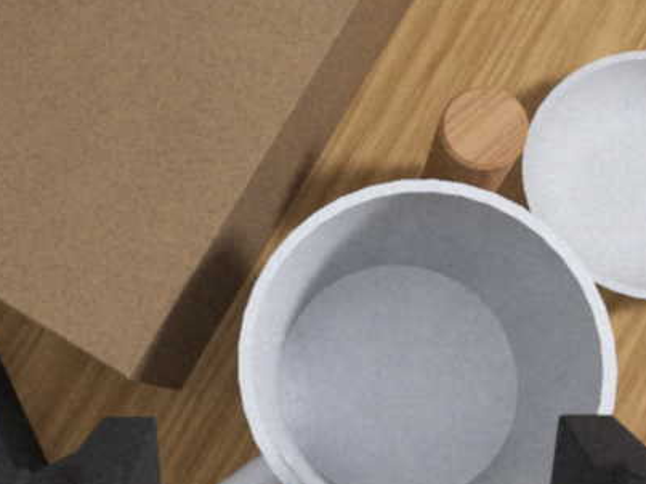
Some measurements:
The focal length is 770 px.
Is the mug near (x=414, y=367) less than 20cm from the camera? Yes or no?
No.
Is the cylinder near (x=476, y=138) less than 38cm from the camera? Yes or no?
Yes.
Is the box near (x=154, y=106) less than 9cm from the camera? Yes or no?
No.
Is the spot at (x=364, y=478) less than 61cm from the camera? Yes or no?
Yes.
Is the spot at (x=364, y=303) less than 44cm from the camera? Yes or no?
Yes.
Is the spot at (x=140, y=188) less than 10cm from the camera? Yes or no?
No.
